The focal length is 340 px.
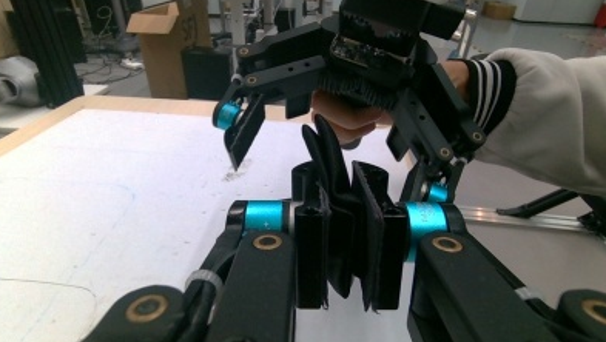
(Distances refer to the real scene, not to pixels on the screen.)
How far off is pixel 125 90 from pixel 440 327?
8.525 ft

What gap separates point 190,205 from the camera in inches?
13.59

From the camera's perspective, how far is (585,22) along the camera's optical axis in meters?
3.94

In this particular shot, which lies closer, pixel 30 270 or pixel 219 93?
pixel 30 270

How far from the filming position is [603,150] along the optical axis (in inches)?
9.92

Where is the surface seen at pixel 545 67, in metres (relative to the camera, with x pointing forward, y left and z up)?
(0.247, -0.180, 0.077)

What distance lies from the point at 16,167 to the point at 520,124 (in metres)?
0.53

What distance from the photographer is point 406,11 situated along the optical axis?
0.17m

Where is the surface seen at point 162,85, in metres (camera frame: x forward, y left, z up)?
(2.120, 0.890, 0.542)

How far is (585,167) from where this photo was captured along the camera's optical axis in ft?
0.85

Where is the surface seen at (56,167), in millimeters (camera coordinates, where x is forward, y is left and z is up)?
(395, 293, 5)

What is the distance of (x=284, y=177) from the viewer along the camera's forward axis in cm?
39.4

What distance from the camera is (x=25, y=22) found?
3.521ft

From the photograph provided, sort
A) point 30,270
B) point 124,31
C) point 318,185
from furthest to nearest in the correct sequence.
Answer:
point 124,31 → point 30,270 → point 318,185

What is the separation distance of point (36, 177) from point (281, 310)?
439mm

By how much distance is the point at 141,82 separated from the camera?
2.42 meters

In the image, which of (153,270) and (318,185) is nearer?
(318,185)

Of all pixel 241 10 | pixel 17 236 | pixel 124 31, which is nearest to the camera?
pixel 17 236

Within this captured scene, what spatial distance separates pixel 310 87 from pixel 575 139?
0.21m

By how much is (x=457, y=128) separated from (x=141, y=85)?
2562mm

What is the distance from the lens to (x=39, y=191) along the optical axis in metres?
0.35

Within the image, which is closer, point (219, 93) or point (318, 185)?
point (318, 185)

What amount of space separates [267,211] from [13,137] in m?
0.57
